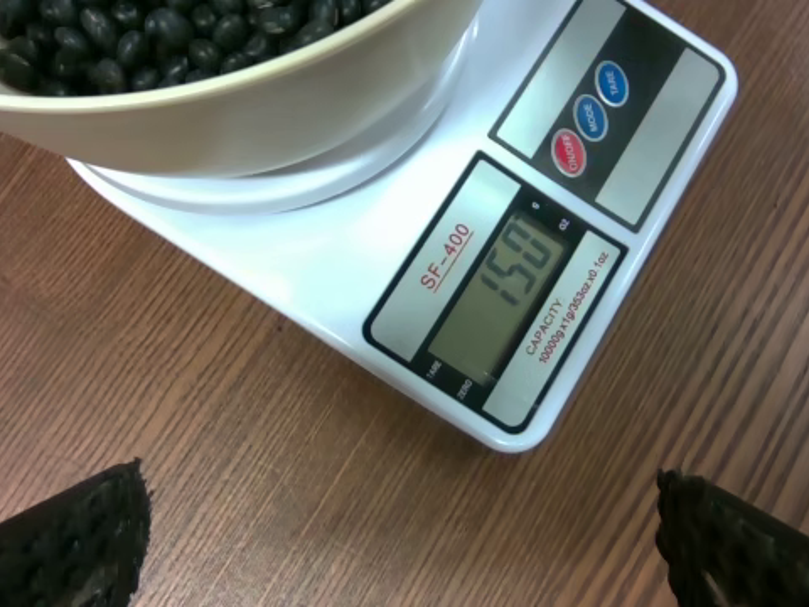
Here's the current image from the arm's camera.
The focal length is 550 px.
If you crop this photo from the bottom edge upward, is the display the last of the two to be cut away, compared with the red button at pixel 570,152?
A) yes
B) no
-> B
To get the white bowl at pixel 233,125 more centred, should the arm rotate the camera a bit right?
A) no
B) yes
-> A
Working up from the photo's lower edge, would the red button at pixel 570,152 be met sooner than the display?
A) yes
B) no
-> B
